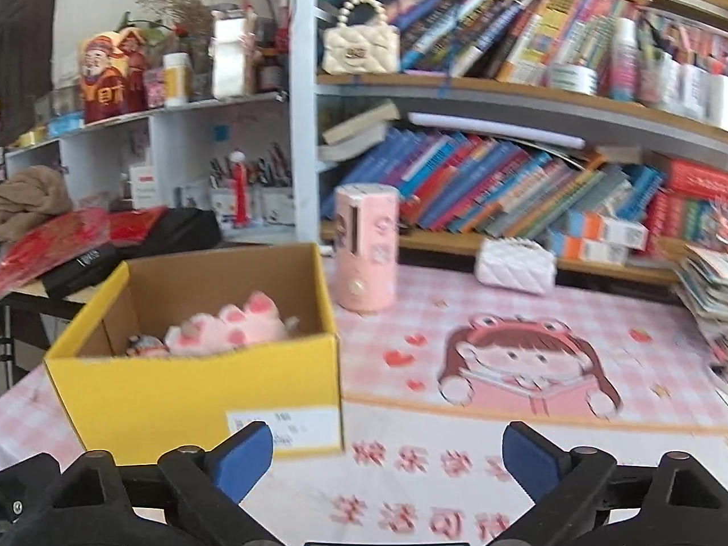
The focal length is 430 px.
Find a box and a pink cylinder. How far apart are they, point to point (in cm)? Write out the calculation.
Box: at (196, 387), depth ≈ 28.7 cm
Pink cylinder: at (367, 251), depth ≈ 52.6 cm
Difference in the image plane ≈ 18.1 cm
Depth difference = 52.6 - 28.7 = 23.9 cm
Distance = √(difference in the image plane² + depth difference²) = √(18.1² + 23.9²) = 30.0 cm
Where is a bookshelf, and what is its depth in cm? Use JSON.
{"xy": [513, 91], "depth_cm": 56.9}
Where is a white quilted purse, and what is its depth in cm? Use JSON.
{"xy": [514, 265], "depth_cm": 61.5}
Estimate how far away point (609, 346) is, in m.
0.508
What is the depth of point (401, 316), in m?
0.562
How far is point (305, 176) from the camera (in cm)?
70.1
